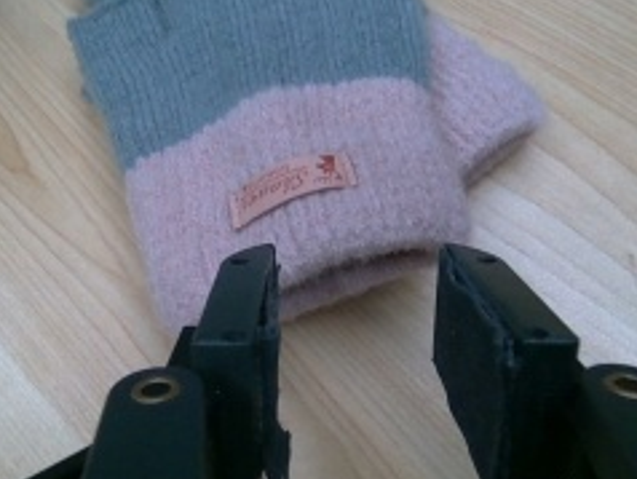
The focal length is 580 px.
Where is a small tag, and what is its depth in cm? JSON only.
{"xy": [309, 175], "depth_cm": 14.1}
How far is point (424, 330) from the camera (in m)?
0.159
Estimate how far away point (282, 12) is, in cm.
17.1
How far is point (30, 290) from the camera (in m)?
0.172
